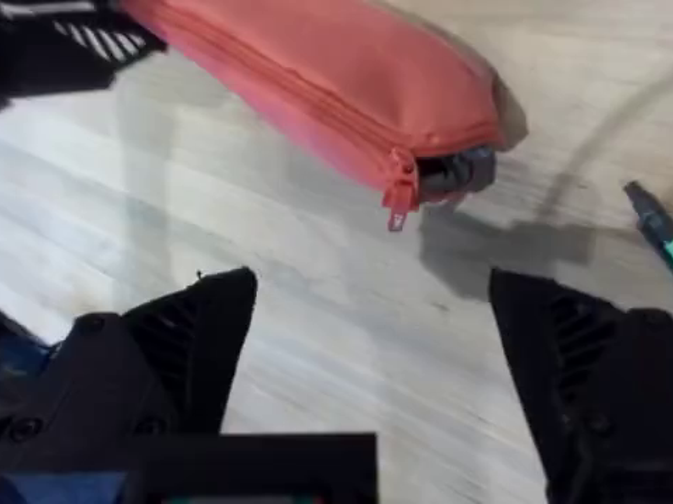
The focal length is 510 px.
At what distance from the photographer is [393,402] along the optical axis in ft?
1.18

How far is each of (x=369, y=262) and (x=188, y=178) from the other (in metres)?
0.18

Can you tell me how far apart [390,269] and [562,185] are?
12.1 centimetres

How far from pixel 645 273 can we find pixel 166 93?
1.196 feet

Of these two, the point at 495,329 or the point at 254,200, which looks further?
the point at 254,200

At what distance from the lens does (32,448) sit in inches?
4.20

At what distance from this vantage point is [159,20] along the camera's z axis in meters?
0.27

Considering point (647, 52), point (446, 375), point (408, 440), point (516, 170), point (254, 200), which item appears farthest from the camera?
point (254, 200)

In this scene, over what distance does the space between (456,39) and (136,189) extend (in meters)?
0.31

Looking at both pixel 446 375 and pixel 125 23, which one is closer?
pixel 125 23

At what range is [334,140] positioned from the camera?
0.796 feet

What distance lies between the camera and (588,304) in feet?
0.47

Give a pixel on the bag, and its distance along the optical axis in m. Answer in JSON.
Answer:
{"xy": [334, 70], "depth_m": 0.238}

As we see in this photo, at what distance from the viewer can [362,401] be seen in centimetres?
37.6

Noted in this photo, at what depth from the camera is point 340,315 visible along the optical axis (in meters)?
0.37

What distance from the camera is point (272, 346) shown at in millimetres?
415

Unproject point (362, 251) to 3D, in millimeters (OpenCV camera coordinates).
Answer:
(18, -1, 346)

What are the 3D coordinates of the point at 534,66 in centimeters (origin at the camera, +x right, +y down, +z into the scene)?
(10.3, -9.7, 25.9)
